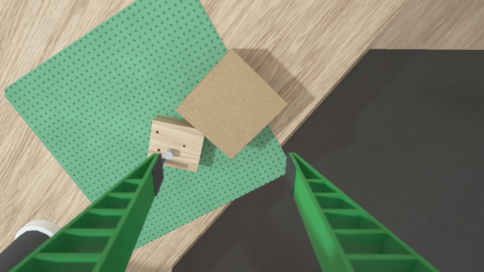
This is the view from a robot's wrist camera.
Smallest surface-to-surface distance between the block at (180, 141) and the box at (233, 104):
4 millimetres
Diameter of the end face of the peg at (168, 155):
14 millimetres
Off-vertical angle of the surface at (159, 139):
90 deg
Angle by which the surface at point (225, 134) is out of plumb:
90 deg
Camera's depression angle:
71 deg
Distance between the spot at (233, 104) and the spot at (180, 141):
121 millimetres
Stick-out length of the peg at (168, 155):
16 millimetres
